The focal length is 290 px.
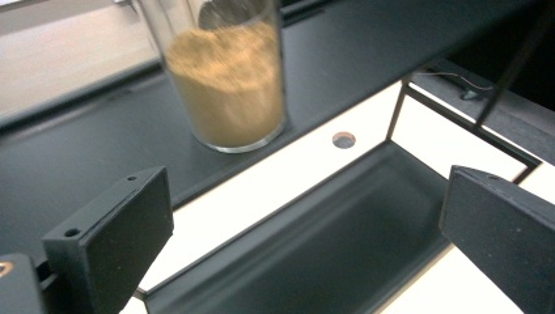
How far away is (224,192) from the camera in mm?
541

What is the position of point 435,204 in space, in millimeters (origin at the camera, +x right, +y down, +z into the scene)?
(268, 81, 480)

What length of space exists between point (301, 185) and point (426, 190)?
8.67 inches

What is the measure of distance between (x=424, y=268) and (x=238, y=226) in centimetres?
29.5

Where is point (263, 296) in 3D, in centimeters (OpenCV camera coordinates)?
(-2.0, 20.1, 40.9)

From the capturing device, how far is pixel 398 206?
48.4 centimetres

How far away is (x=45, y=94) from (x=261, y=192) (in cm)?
133.9

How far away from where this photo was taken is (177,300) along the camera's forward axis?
0.413 meters

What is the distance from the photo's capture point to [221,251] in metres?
0.457

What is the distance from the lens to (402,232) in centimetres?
45.3

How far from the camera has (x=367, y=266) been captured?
1.391 ft

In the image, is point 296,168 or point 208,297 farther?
point 296,168

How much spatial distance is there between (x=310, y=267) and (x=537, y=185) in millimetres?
428

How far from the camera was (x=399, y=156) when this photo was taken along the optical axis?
0.555 metres

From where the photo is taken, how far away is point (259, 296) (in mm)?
409

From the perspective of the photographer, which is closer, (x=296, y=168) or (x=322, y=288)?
(x=322, y=288)
